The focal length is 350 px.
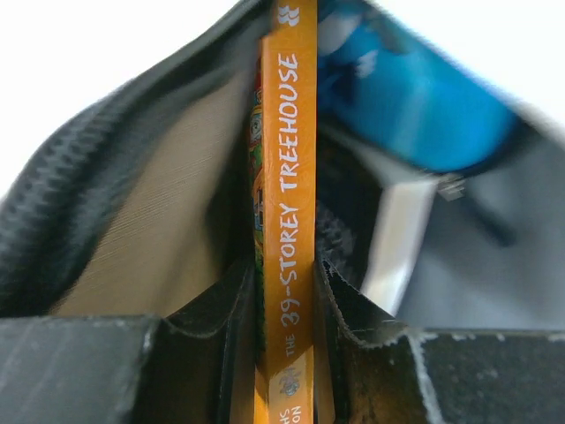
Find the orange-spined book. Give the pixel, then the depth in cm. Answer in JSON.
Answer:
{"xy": [290, 177], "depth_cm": 11.1}

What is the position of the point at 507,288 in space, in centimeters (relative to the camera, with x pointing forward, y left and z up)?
(16.6, -10.5, -3.4)

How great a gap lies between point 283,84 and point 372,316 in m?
0.072

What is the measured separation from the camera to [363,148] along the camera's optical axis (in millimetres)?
178

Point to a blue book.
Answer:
(406,107)

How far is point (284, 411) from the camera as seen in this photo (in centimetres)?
12.2

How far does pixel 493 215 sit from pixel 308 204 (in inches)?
4.19

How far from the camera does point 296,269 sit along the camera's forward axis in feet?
0.376

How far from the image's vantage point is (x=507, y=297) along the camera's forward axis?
0.167 metres

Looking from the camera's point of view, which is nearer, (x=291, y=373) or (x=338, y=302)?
(x=338, y=302)

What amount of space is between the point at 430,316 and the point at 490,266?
0.042 metres

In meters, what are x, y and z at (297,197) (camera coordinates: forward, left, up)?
(0.112, -0.003, 0.006)

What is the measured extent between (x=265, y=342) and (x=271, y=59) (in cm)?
9.0

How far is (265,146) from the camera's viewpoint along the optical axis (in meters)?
0.108

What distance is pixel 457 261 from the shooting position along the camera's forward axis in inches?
7.19

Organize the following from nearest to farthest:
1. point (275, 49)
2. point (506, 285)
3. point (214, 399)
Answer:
point (214, 399) < point (275, 49) < point (506, 285)

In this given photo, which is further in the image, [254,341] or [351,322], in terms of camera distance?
[254,341]

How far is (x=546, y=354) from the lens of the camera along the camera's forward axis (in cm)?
3.1

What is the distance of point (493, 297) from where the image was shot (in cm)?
17.2
